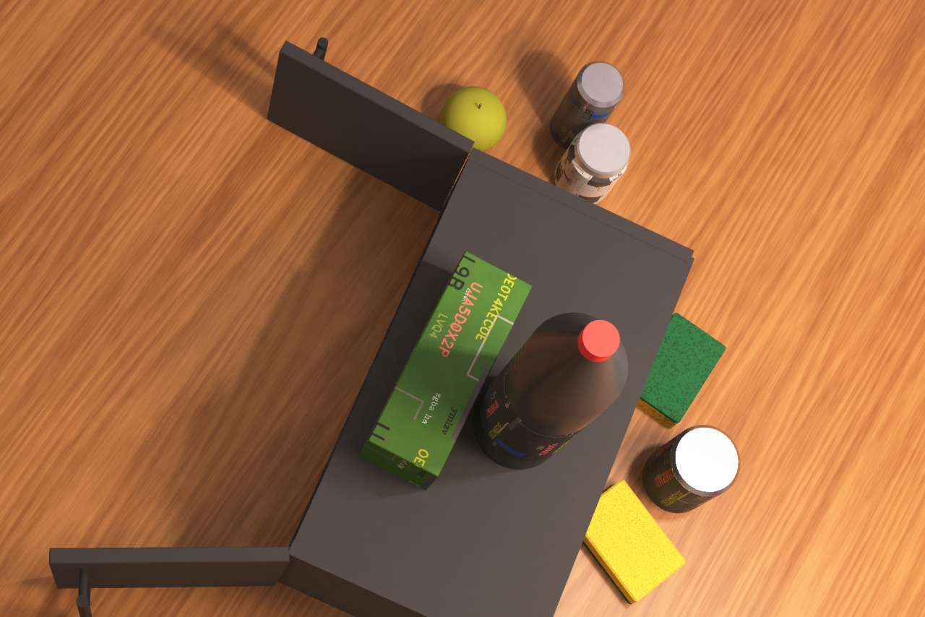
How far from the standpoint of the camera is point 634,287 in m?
1.694

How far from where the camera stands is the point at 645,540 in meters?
1.782

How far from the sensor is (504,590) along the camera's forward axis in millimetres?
1585

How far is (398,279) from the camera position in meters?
1.841

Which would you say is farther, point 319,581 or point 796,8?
point 796,8

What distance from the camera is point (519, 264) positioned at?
1678 mm

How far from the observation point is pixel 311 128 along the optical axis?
1830mm

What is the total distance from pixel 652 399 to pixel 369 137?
408 millimetres

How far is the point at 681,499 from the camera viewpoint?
5.766 feet

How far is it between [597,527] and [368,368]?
29.3 cm

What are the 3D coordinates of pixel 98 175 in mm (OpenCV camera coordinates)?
(-386, -141, 1813)

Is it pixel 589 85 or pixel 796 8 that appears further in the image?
pixel 796 8

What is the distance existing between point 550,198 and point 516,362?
0.307m

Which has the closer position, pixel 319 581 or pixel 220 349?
pixel 319 581

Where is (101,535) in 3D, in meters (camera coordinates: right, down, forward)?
(-0.361, 0.227, 1.708)

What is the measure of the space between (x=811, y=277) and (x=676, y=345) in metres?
0.202

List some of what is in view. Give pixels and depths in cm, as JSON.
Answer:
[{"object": "can", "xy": [691, 469], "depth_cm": 172.4}, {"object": "jar", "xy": [594, 162], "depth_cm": 181.2}]

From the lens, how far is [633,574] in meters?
1.769
